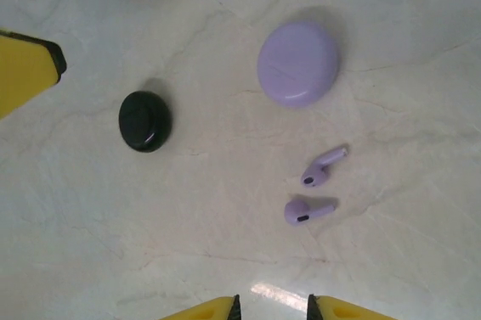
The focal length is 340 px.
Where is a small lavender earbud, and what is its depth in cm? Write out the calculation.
Position in the image: (314, 176)
Edge pixels: (307, 186), (338, 148)
Size in pixels = sqrt((338 - 307)**2 + (186 - 148)**2) = 49 px
Real size ~ 2.9 cm
Distance = focal length * real size / size in pixels = 340 * 2.9 / 49 = 20.1 cm
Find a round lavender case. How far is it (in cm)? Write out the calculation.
Position in the image: (297, 65)
Edge pixels: (267, 94), (327, 34)
Size in pixels = sqrt((327 - 267)**2 + (94 - 34)**2) = 85 px
Real size ~ 4.7 cm
Distance = focal length * real size / size in pixels = 340 * 4.7 / 85 = 18.8 cm
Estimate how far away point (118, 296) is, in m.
0.332
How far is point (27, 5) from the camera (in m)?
0.361
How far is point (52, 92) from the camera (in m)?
0.355
